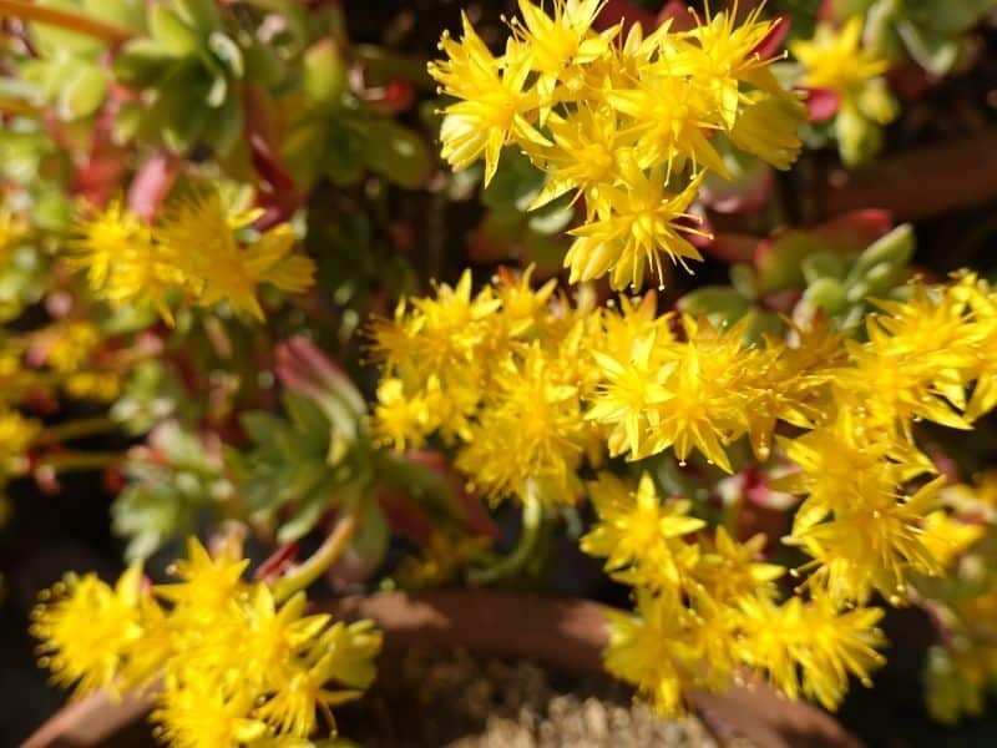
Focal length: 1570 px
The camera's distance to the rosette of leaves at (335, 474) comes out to 21.9 centimeters.
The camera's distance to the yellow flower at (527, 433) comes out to 18.1 centimeters.
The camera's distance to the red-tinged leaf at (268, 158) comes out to 21.0 centimeters.
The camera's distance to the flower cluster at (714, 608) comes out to 18.3 centimeters.
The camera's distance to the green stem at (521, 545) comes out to 22.7 centimeters.
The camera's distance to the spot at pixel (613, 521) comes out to 18.7 centimeters.
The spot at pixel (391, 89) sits 21.7 centimeters from the camera.
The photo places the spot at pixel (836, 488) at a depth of 16.8 centimeters.
